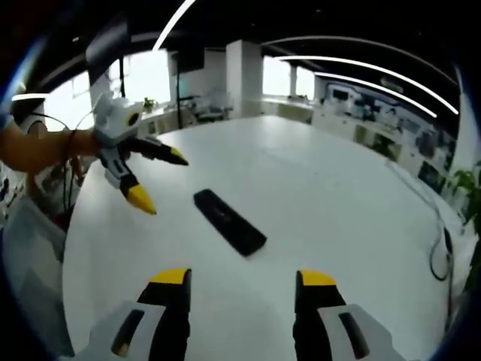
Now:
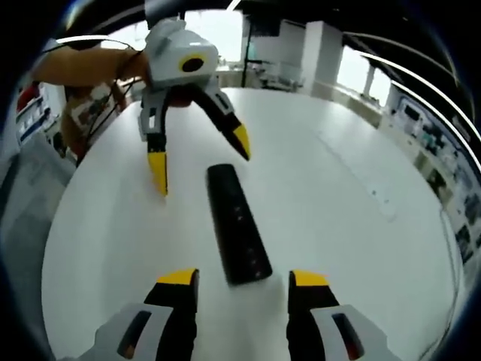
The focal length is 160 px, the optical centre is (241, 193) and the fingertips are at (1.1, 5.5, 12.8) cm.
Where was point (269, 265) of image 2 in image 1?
[263, 239]
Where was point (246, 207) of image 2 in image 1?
[231, 211]
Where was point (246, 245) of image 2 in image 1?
[243, 233]
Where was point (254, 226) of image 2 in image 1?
[243, 220]
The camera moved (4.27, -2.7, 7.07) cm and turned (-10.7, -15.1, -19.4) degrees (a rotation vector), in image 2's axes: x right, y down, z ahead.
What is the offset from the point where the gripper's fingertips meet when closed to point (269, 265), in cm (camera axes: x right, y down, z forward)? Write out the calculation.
Same point in image 1: (263, 239)
Lens distortion: too large to triangulate
Depth by eye ≈ 13.6 cm
Right of the camera ≈ 2.6 cm
Down from the camera ≈ 6.8 cm
Offset = (right, down, depth) − fingertips = (2.6, 6.8, 13.6) − (1.1, 5.5, 12.8) = (1.5, 1.3, 0.8) cm
Would the fingertips close on that exact spot? maybe
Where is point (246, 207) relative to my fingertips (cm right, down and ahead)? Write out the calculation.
Same point in image 1: (231, 211)
Lens distortion: small
With the camera's turn undone = (231, 211) rotated by (10.7, 15.1, 19.4) degrees = (272, 184)
Disparity in x = 272 − 246 = 26 px
Pixels from centre = 272 − 241 = 31 px
Depth = (focal length × move right − pixels from centre × move ahead) ÷ disparity = (160 × 4.27 − 31 × 7.07) ÷ 26 = (683.2 − 219.17) ÷ 26 = 464.03 ÷ 26 = 17.8 cm
Right of the camera = (x − centre x) × depth ÷ focal length = (246 − 241) × 17.8 ÷ 160 = 0.6 cm
Down from the camera = (y − centre y) × depth ÷ focal length = (207 − 193) × 17.8 ÷ 160 = 1.6 cm
Offset = (right, down, depth) − fingertips = (0.6, 1.6, 17.8) − (1.1, 5.5, 12.8) = (-0.5, -3.9, 5.0) cm
Would the fingertips close on that exact spot? no
